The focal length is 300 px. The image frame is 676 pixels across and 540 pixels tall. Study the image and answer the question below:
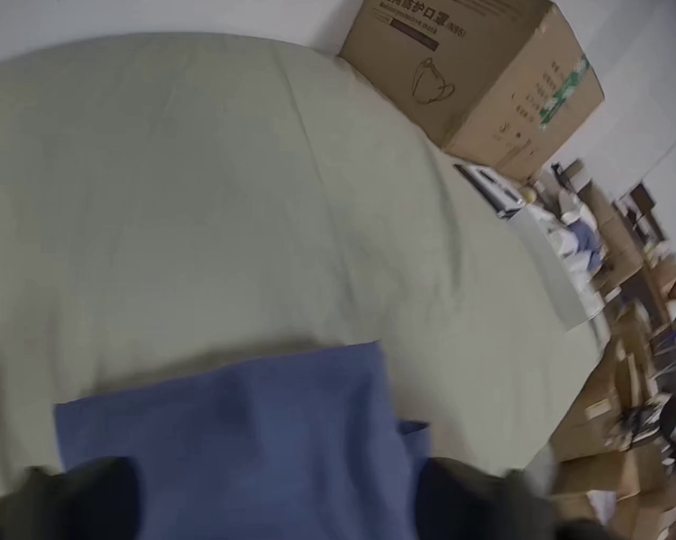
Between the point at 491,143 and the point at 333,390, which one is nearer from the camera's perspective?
the point at 333,390

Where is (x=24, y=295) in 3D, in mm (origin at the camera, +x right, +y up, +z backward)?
(-252, -7, -154)

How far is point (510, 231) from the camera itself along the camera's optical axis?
61.5cm

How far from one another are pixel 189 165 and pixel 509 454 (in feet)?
1.665

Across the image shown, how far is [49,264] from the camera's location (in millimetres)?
178

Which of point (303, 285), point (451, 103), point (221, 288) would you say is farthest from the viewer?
point (451, 103)

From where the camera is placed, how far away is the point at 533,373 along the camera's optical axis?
0.386 meters

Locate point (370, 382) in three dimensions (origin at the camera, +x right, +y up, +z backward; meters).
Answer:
(0.025, -0.078, -0.203)

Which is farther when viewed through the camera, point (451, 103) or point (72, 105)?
point (451, 103)

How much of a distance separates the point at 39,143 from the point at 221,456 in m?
0.434

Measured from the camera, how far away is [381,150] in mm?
521

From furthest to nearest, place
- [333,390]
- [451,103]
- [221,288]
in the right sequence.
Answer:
[451,103], [221,288], [333,390]

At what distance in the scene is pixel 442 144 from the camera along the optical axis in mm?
697

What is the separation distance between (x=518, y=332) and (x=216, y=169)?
18.69 inches

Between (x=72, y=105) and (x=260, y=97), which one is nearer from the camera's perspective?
(x=72, y=105)

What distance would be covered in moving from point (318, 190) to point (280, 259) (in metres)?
0.130

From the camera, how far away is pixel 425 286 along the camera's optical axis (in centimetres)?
35.8

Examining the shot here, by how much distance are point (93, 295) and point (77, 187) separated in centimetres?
14.2

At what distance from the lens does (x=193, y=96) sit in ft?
1.324

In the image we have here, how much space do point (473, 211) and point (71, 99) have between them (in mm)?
731

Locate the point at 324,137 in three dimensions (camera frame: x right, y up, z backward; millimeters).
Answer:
(-14, 214, -463)

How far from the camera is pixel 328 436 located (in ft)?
0.598

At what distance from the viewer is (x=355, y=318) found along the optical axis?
283 millimetres
